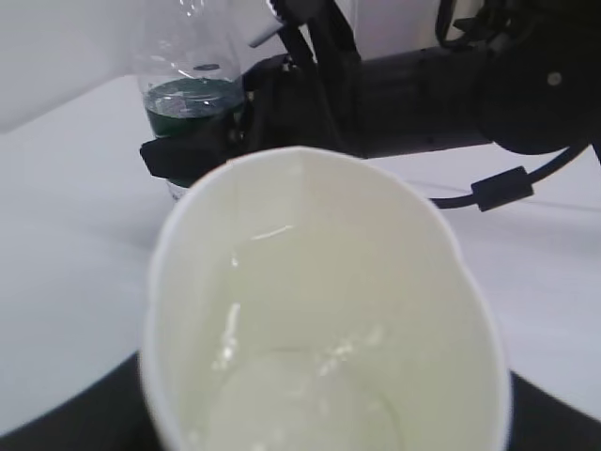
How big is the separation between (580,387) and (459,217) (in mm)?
147

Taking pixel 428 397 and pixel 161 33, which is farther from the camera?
pixel 161 33

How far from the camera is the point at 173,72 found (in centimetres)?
23.8

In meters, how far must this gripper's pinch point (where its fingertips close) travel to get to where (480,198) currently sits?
0.136

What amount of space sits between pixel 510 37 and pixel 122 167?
0.327 metres

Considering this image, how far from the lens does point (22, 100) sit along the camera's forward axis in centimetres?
48.7

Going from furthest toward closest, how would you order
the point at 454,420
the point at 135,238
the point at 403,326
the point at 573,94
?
the point at 135,238
the point at 573,94
the point at 403,326
the point at 454,420

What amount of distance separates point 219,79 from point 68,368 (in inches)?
6.63

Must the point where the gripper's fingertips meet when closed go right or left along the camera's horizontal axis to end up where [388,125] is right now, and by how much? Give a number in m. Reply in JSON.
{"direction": "right", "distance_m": 0.041}

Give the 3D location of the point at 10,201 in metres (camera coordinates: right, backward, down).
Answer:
(-0.227, -0.365, -0.007)

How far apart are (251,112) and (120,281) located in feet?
0.463

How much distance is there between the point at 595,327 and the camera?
0.876ft

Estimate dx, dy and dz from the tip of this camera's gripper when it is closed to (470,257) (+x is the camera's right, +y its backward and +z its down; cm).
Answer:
(11.1, -18.9, 0.0)

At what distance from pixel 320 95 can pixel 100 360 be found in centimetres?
17.8

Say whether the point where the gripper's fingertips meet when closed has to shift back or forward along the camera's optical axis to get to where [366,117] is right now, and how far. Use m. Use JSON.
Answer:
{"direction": "forward", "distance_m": 0.109}

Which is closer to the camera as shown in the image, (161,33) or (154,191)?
(161,33)

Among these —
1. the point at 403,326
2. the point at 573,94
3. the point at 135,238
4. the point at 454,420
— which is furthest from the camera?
the point at 135,238

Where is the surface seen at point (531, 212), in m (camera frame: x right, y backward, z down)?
(0.181, -0.365, 0.002)

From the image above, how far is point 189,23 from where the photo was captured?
0.759ft

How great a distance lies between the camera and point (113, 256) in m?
0.314

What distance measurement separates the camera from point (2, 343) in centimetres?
25.3

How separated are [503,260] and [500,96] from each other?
0.454ft

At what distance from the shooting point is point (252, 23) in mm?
196

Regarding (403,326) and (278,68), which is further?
(278,68)

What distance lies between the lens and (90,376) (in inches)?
9.33

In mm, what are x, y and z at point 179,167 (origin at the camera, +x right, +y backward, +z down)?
(-65, -248, -23)

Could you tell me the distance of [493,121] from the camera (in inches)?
8.52
